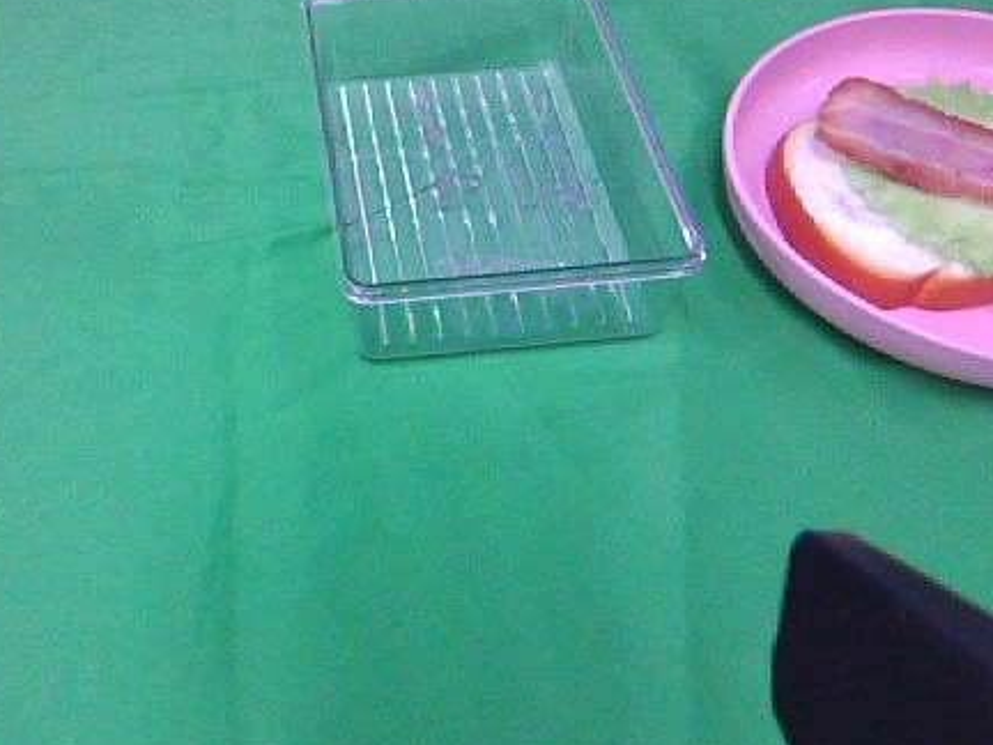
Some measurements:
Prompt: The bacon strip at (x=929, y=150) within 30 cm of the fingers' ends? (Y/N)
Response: N.

